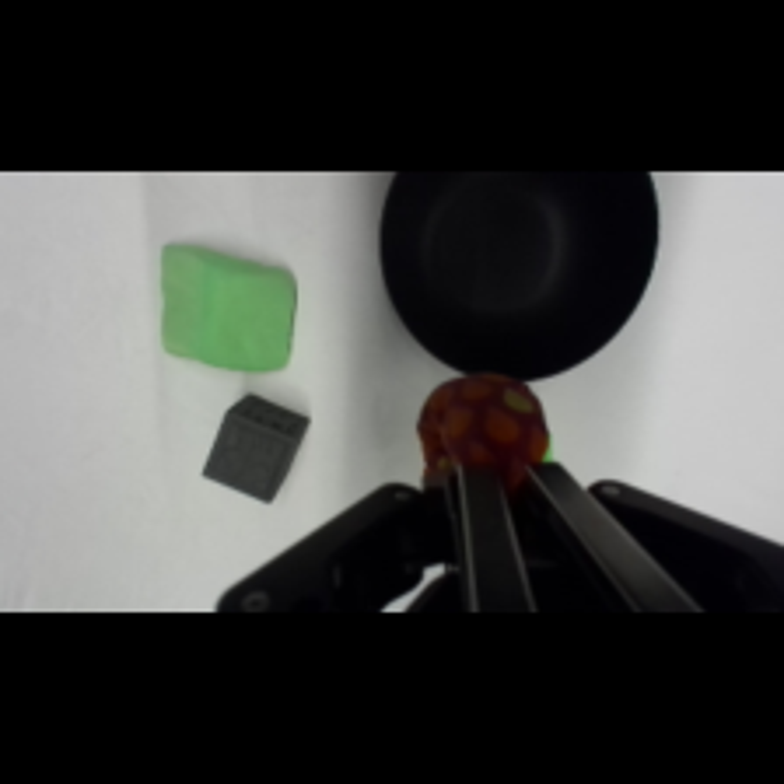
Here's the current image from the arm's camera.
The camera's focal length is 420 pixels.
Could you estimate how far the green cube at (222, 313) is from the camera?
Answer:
About 29.6 cm
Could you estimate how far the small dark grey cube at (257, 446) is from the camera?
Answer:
About 31.2 cm
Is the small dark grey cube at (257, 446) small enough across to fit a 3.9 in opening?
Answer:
Yes
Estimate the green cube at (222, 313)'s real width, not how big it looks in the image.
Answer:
About 9.0 cm
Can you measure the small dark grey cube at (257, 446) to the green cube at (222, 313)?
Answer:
About 9.8 cm
